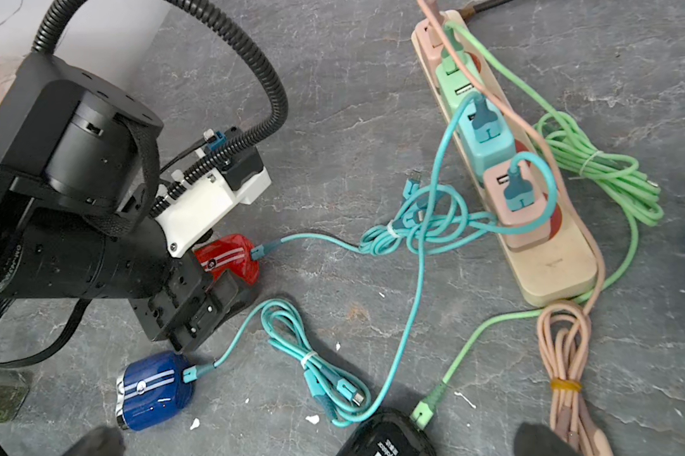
> Which side should I shove the power strip from, right or left, so it slides out of the frame across the closer side edge?
A) right
B) left
B
> Would shoving the power strip rightward bring it closer to the middle of the picture?
A) yes
B) no
B
